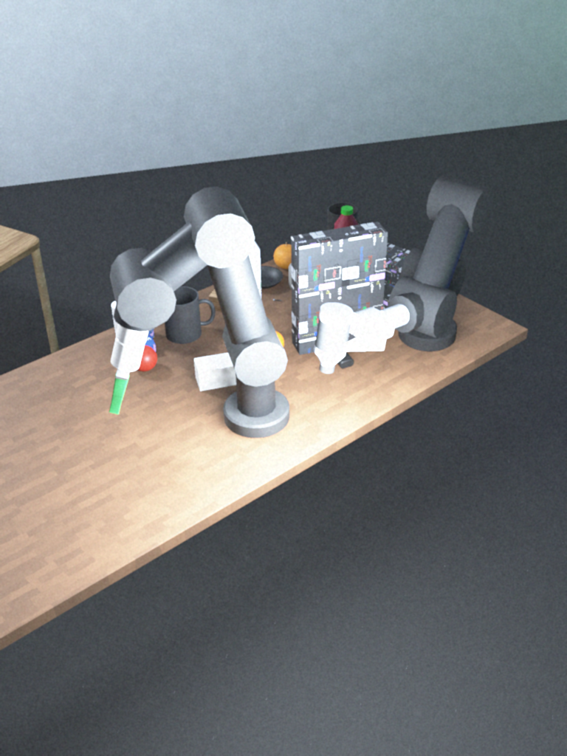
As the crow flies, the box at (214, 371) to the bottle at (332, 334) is 0.36 meters.
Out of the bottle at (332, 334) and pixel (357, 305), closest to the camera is the bottle at (332, 334).
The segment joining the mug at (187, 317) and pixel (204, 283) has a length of 1.50 meters.
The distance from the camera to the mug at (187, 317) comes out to 2.13 meters.
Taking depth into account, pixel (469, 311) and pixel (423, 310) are 0.40 meters apart.
